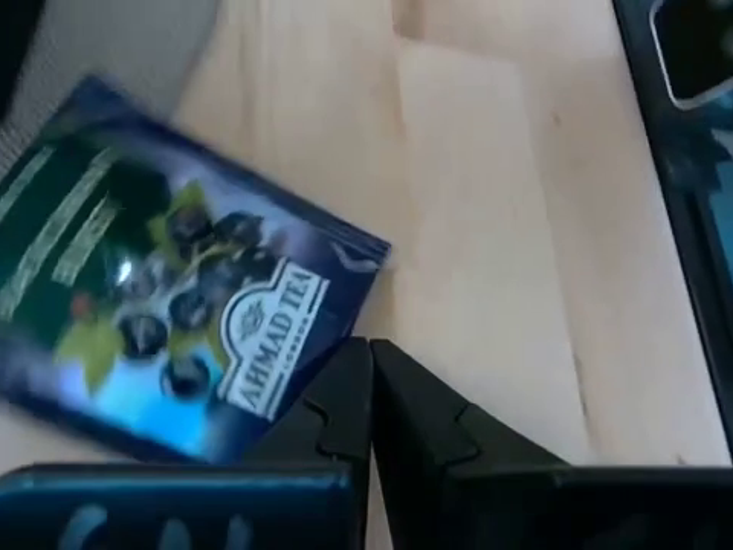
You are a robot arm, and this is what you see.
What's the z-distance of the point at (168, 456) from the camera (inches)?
Roughly 3.4 in.

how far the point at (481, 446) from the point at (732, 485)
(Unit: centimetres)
Roughly 2.9 cm.

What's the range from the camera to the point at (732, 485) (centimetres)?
Roughly 3.8 cm.

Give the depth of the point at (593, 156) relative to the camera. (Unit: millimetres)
Roughly 154 mm.

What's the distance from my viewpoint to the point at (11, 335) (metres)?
Roughly 0.082 m.

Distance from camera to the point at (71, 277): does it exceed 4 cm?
Yes.

